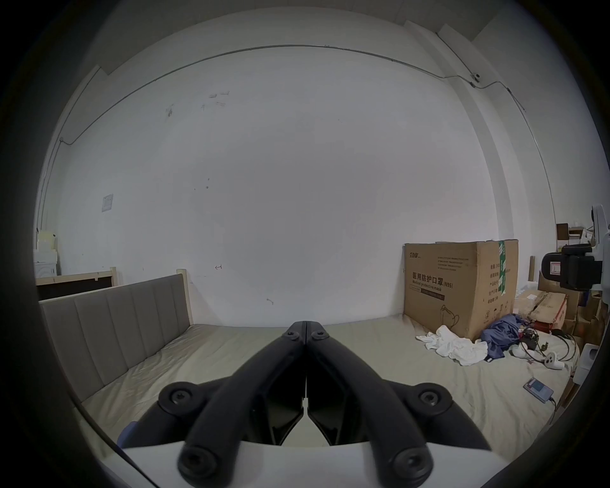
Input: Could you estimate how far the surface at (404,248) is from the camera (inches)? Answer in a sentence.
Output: Measured from the camera, the surface at (404,248) is 44.7 in away.
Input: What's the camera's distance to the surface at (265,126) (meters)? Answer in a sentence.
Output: The depth of the surface at (265,126) is 1.110 m.
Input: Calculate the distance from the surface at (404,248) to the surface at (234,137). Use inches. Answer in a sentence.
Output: Measured point to point, the surface at (404,248) and the surface at (234,137) are 57.2 in apart.
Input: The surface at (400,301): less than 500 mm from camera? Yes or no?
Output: no
